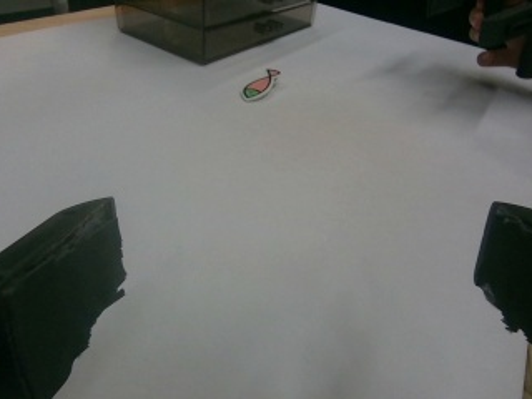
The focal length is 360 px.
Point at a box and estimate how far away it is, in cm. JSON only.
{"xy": [203, 29], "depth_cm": 34.9}
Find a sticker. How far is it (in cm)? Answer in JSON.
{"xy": [258, 88], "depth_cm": 34.5}
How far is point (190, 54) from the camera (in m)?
0.374
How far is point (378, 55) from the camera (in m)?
0.459
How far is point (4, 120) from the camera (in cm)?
26.2
